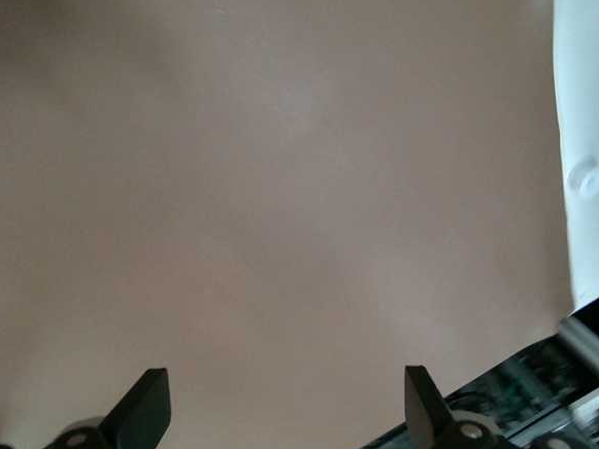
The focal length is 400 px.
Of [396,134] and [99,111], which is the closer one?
[99,111]

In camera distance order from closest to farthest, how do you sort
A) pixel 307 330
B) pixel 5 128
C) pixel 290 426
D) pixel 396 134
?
1. pixel 5 128
2. pixel 396 134
3. pixel 307 330
4. pixel 290 426

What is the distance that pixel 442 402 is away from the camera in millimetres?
118

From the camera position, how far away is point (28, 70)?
14.68 inches

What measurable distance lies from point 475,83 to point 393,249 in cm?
26.1

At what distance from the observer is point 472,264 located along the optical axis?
68.7 centimetres

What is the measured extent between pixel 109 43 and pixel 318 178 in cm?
26.7

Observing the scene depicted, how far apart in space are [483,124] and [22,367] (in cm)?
71.0

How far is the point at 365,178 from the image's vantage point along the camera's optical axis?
533 millimetres

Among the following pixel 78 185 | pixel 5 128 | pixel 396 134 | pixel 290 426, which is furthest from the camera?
pixel 290 426

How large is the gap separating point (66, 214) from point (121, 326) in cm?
18.6

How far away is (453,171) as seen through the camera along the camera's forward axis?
56.6 centimetres

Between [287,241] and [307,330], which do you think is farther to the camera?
[307,330]

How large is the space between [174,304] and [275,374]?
0.812 feet

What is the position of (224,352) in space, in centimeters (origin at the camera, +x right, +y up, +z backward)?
(-12.0, -20.5, -63.8)

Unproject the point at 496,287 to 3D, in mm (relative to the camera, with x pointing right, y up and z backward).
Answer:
(376, -121, -744)

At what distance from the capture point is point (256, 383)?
701 mm

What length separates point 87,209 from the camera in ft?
1.50

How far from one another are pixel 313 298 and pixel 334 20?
0.39m

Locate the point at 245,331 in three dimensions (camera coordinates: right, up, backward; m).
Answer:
(-0.083, -0.167, -0.626)

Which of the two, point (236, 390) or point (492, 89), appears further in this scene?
point (236, 390)

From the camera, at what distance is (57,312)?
51.7 centimetres

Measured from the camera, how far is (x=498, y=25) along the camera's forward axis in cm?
46.6
